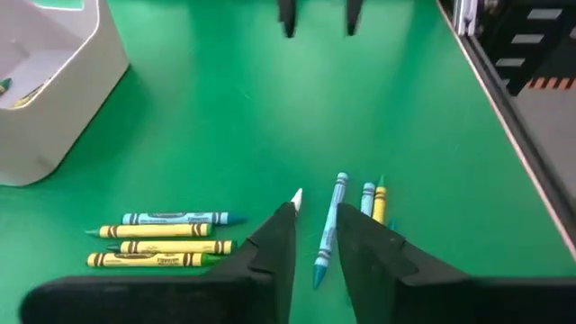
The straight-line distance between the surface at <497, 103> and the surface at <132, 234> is 34.9 cm.
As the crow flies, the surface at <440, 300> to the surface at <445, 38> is 39.8 cm.
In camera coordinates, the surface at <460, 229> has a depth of 21.3 cm.
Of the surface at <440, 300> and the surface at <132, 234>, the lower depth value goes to the surface at <440, 300>.
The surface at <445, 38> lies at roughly 35.8 cm from the camera.
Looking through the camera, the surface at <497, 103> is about 29.0 cm away.
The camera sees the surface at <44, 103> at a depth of 22.2 cm.
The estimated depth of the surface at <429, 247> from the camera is 20.5 cm.
